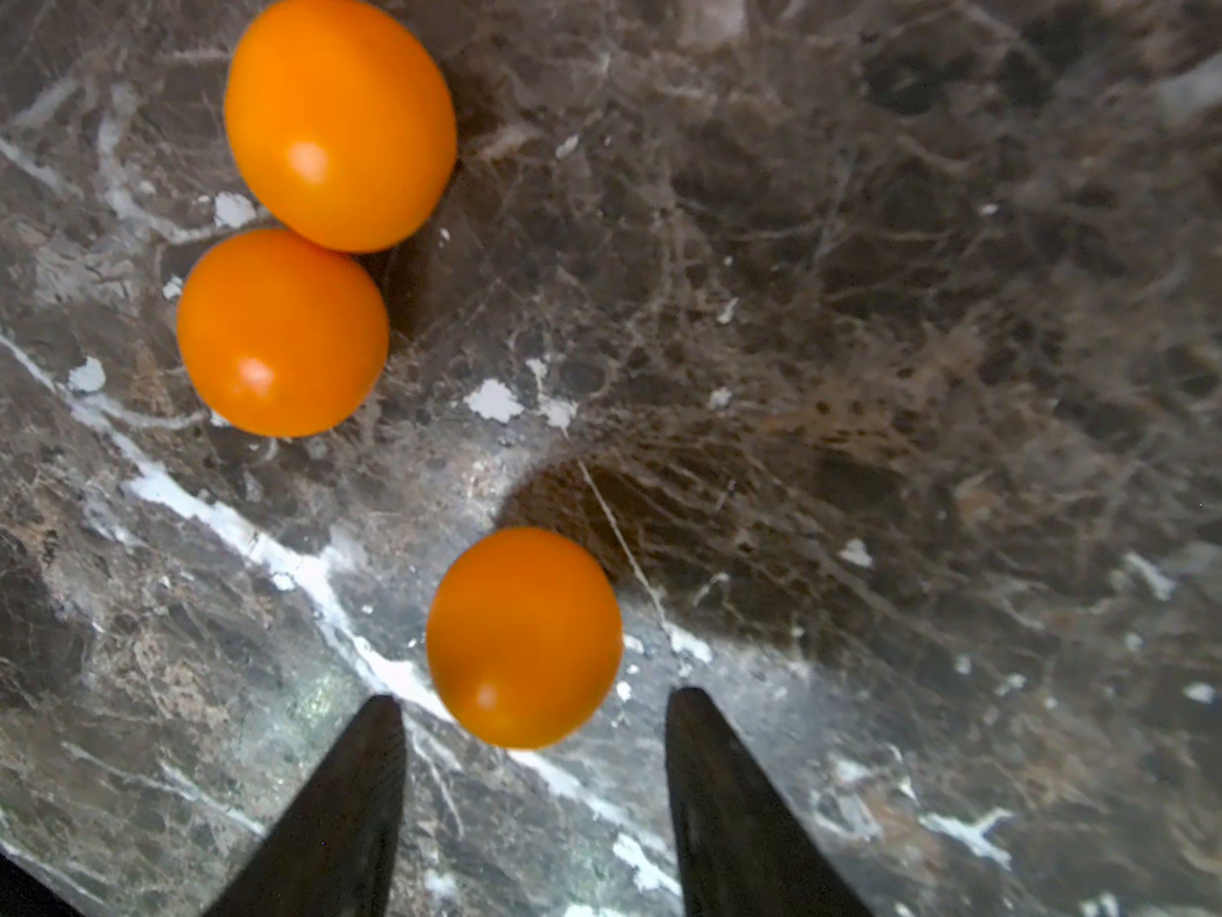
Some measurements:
Q: Does the small orange fruit at <523, 620> measure wider than 18 millimeters across? Return a boolean.
A: True
Q: How far from the camera would you say the small orange fruit at <523, 620> is? (Unit: mm) Answer in a sentence.
A: The range from the camera to the small orange fruit at <523, 620> is 90 millimeters.
